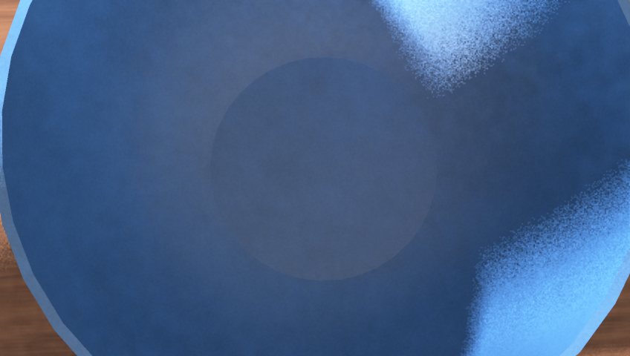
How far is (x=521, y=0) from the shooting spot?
0.416 m

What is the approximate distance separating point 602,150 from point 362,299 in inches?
3.58

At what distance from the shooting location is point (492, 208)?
43.0cm

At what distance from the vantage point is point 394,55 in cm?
44.5

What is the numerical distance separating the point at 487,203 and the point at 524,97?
0.118 feet

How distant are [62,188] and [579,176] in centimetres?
15.6

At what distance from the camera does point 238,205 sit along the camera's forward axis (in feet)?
1.440

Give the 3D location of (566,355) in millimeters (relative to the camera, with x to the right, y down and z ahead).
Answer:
(68, 48, 360)

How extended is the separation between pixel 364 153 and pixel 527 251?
65 millimetres

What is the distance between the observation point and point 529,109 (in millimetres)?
425

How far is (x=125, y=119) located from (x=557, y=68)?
137 millimetres

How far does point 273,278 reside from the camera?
1.425 feet

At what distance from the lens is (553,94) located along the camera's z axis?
41.7 cm

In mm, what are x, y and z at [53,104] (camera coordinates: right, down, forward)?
(-78, -22, 401)

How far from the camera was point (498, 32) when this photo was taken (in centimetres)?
42.7

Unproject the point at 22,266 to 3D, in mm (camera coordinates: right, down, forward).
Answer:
(-79, 24, 364)

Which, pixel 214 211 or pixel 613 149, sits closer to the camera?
pixel 613 149

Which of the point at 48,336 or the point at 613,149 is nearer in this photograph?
the point at 613,149

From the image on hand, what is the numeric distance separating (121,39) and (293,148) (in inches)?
2.64

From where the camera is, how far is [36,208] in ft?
1.262
